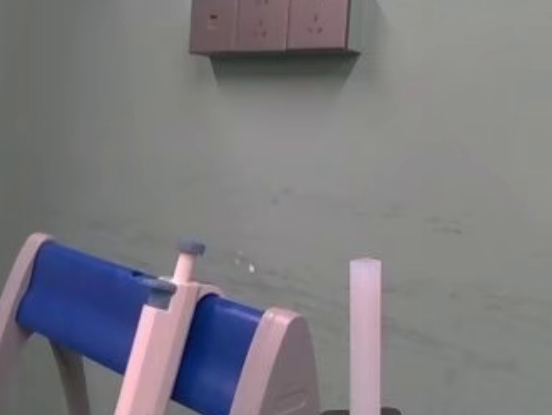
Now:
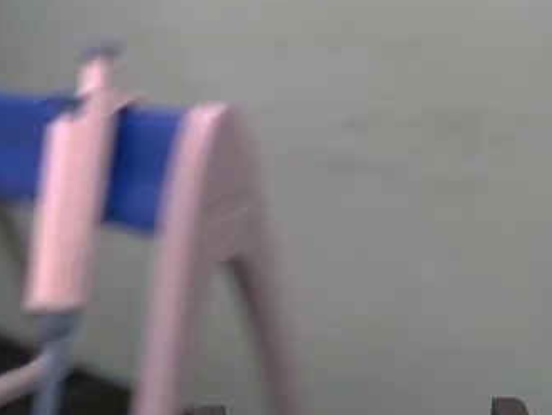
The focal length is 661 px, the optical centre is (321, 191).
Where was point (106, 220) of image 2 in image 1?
[175, 397]
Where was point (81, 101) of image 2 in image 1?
[167, 291]
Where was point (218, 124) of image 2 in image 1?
[287, 331]
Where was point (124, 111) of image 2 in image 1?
[201, 301]
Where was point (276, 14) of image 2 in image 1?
[335, 178]
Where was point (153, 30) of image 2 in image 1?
[218, 177]
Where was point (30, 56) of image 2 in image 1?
[101, 184]
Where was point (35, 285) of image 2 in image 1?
out of view
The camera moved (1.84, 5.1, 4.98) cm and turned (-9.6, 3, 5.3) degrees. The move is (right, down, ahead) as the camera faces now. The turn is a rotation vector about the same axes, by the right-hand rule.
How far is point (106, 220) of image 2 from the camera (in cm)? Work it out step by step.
In image 1: (175, 397)
Lens distortion: small
Corrected for the turn = (175, 397) rotated by (9.6, -3, -5.3) degrees = (159, 296)
Shift in y = 296 - 220 = 76 px
Pixels from centre = 296 - 191 = 105 px
Depth = (focal length * move down - pixels from centre * move ahead) / shift = (661 * 5.1 - 105 * 4.98) / 76 = (3371.1 - 522.9) / 76 = 2848.2 / 76 = 37.5 cm
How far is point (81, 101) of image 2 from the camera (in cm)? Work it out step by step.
In image 1: (167, 291)
Lens distortion: small
Corrected for the turn = (167, 291) rotated by (9.6, -3, -5.3) degrees = (137, 196)
Shift in y = 196 - 101 = 95 px
Pixels from centre = 196 - 191 = 5 px
Depth = (focal length * move down - pixels from centre * move ahead) / shift = (661 * 5.1 - 5 * 4.98) / 95 = (3371.1 - 24.9) / 95 = 3346.2 / 95 = 35.2 cm
